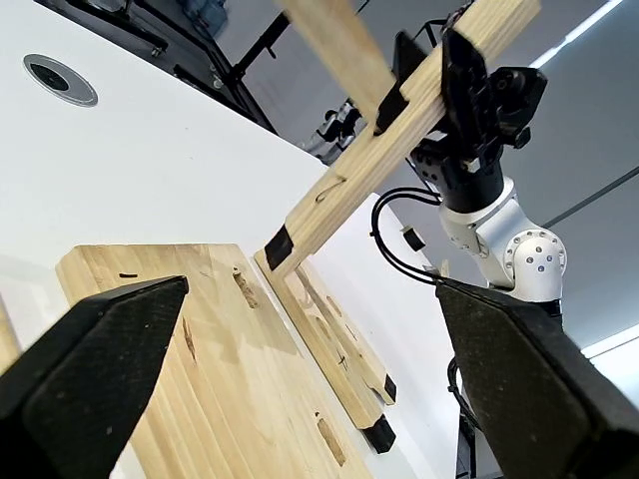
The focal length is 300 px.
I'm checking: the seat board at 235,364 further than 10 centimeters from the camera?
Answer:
yes
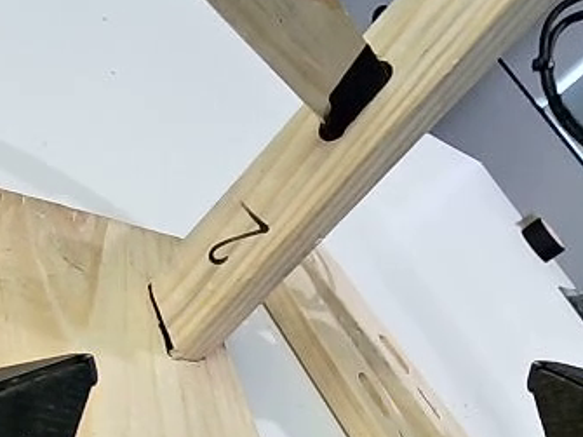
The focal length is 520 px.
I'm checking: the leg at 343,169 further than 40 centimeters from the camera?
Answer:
no
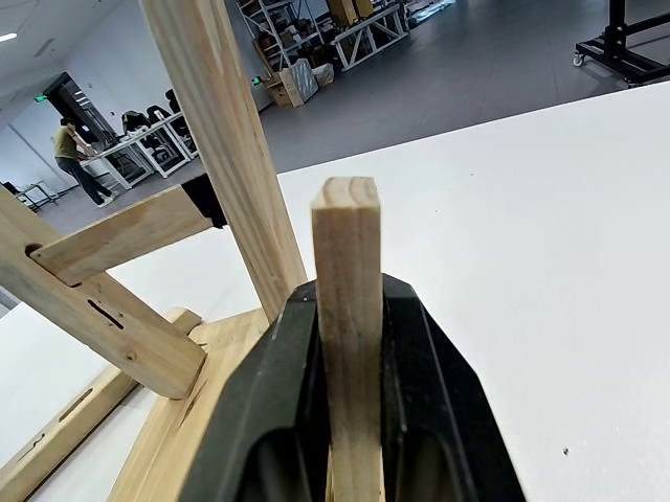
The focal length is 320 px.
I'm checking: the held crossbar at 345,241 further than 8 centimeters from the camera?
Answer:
no
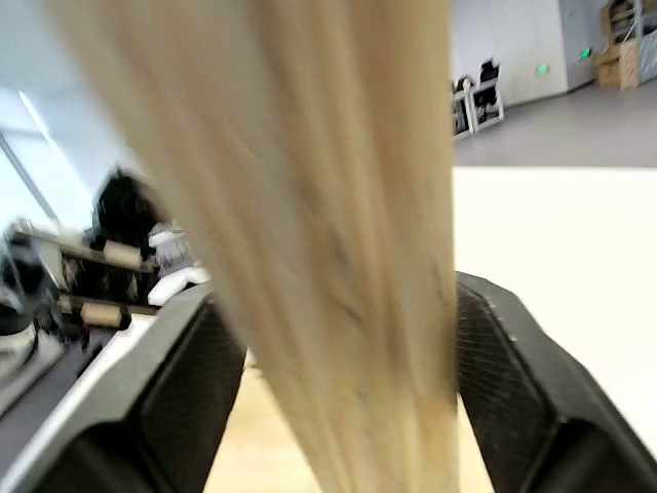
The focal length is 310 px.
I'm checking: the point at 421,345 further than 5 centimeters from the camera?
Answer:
yes
